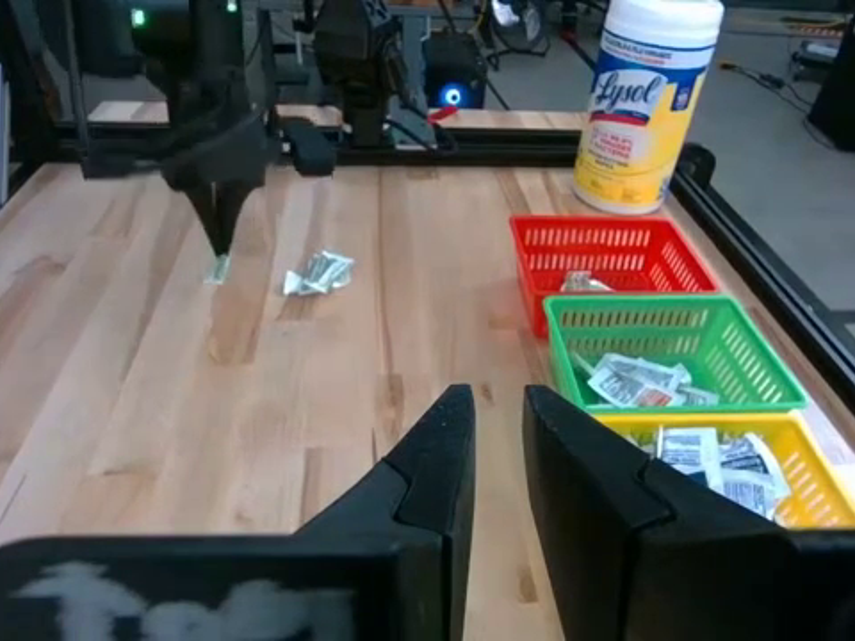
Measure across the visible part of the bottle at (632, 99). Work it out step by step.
Real span: about 10.3 cm
Edges: (592, 89), (692, 114)
Span in the image = sqrt((692 - 592)^2 + (114 - 89)^2) = 103 px
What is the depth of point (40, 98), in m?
0.607
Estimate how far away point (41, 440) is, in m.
0.367
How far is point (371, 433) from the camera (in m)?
0.393
